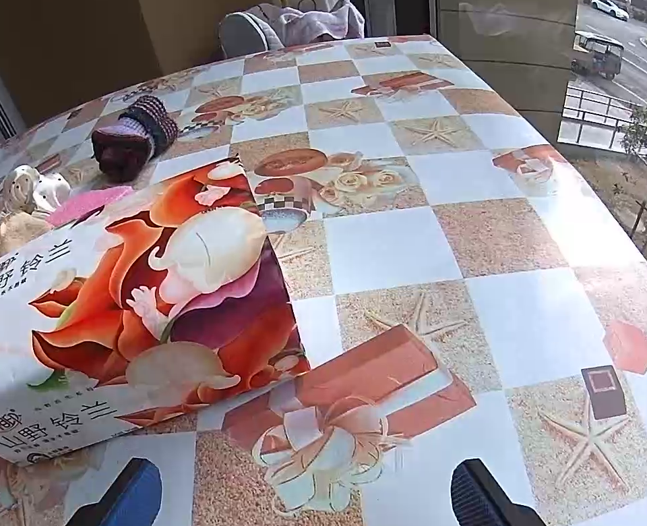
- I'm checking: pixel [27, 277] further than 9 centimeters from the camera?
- yes
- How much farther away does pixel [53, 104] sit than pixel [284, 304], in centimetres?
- 93.3 centimeters
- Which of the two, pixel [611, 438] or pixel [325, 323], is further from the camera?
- pixel [325, 323]
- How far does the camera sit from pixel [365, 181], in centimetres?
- 27.7 centimeters
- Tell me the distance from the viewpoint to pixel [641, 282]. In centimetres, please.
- 19.3 centimeters
